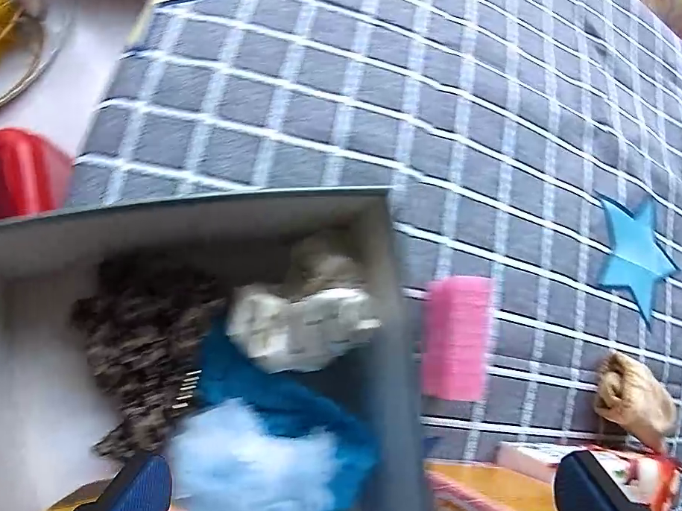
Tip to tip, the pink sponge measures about 6.8 cm.
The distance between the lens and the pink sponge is 24.5 cm.
